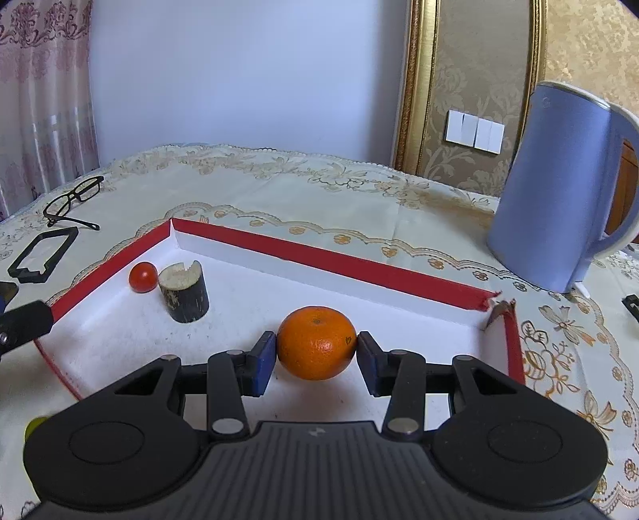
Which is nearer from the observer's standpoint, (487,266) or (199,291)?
(199,291)

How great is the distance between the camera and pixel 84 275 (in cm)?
24.7

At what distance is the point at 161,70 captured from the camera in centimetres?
78.3

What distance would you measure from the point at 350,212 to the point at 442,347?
0.233m

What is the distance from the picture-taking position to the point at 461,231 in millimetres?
371

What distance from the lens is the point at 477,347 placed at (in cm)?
20.0

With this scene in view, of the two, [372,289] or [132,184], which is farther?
[132,184]

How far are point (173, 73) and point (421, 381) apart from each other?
1129mm

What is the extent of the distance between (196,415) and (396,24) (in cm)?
96.5

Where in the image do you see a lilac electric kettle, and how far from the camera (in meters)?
(559, 188), 0.226 meters

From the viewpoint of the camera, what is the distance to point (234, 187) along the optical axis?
0.438 meters

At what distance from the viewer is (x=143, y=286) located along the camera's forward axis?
0.745ft

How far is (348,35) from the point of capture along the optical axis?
0.671 meters

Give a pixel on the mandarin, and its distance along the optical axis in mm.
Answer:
(316, 343), 129 mm

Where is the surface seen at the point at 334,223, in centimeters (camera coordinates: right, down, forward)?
(2.2, -5.3, 35.8)

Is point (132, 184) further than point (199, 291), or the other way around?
point (132, 184)

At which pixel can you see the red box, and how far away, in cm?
(319, 256), 24.3 cm

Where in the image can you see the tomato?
[142, 277]

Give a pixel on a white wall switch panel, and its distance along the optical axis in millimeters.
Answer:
(474,131), 675 millimeters

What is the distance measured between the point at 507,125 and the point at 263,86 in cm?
73.3

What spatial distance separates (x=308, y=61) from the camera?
735 mm

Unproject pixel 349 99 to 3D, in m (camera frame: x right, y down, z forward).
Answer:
(0.100, -0.499, 0.785)
